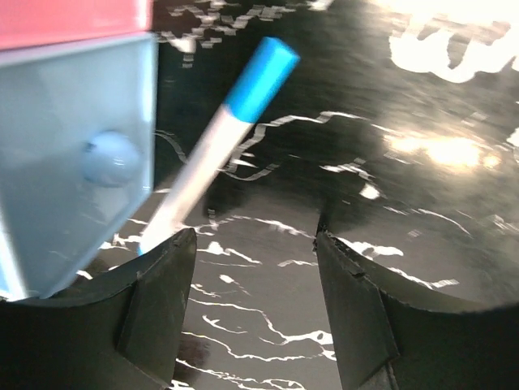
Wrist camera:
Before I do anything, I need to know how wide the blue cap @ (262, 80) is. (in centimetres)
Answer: approx. 1.5 cm
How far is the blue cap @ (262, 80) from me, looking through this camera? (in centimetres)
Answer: approx. 11.5 cm
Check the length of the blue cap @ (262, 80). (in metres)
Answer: approx. 0.031 m
